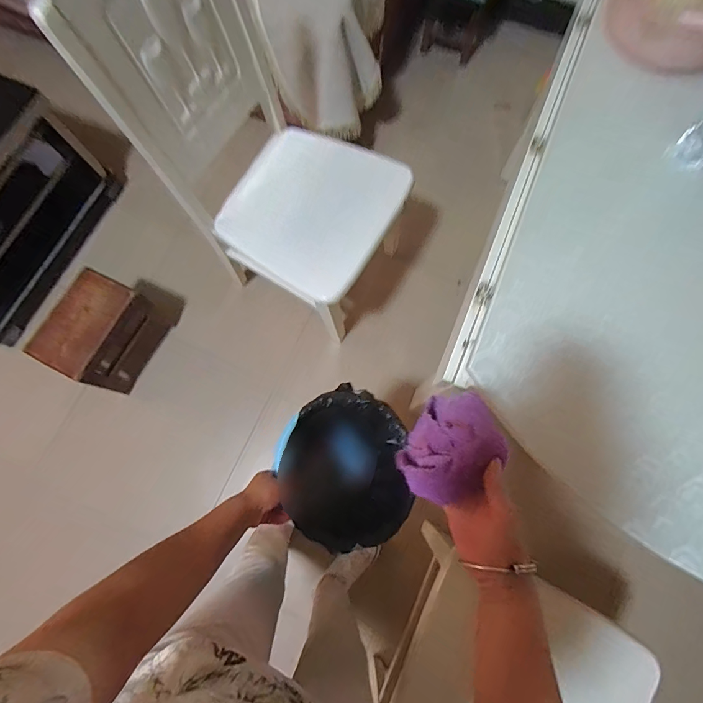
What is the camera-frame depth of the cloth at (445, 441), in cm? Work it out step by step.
Edge pixels: (477, 393), (418, 497)
Physical size across the line of sight ≈ 12.9 cm
Size in the image = √((477 − 418)² + (497 − 393)²) = 120 px
Focal length ≈ 390 px
Distance = focal length × physical size / size in the image = 390 × 12.9 / 120 = 41.9 cm
